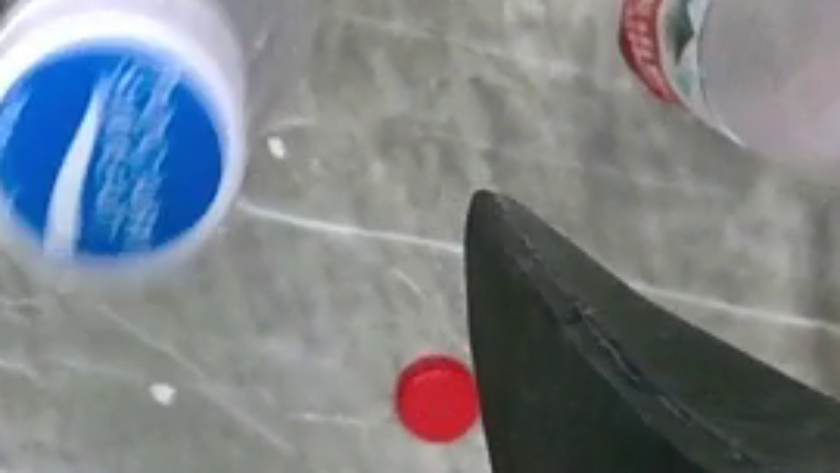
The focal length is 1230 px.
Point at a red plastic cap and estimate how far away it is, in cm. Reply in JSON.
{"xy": [440, 387], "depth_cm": 45.8}
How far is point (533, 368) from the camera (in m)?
0.111
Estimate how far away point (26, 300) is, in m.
0.470
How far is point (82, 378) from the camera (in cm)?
47.3
